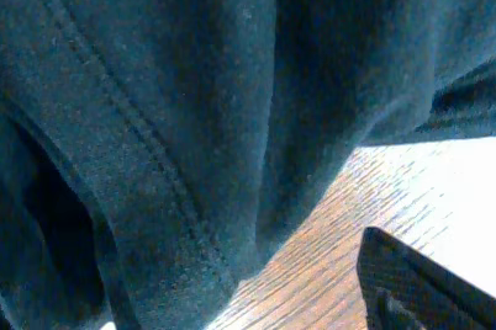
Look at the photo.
Projected onto the approach axis, the distance from the fingertips to the cloth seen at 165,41 comes to 1.7 centimeters.
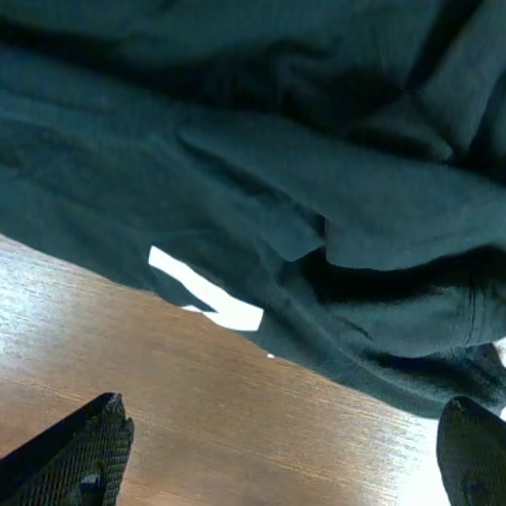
Projected onto the approach axis, the distance from the fingertips to the dark cloth seen at 345,146 comes to 13.5 centimeters.
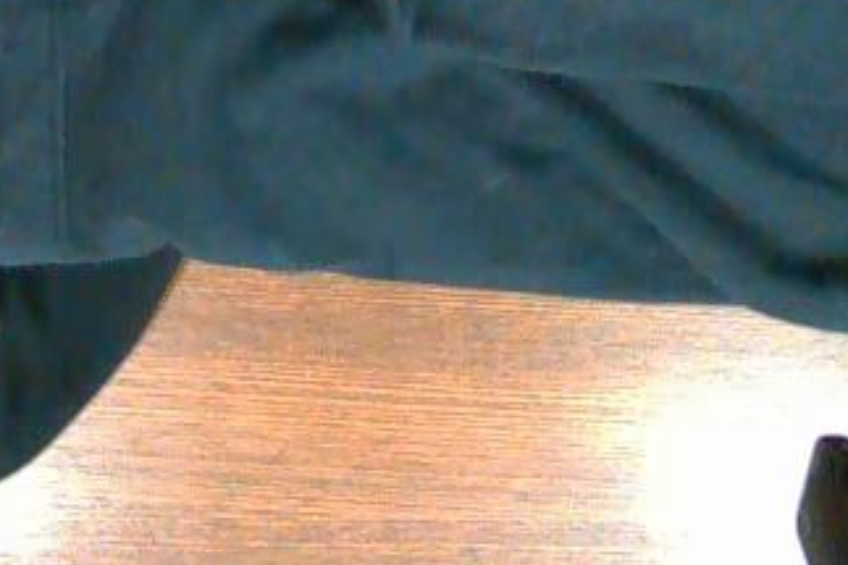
Projected onto the approach axis, the distance from the fingertips to the dark cloth seen at 689,9 comes to 15.5 centimeters.
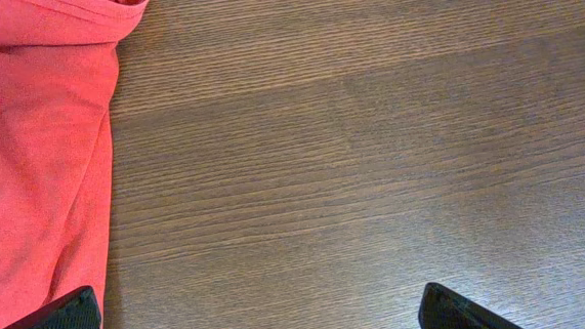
Projected onto the approach axis, the distance from the fingertips to the cloth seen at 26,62 comes to 14.8 centimeters.
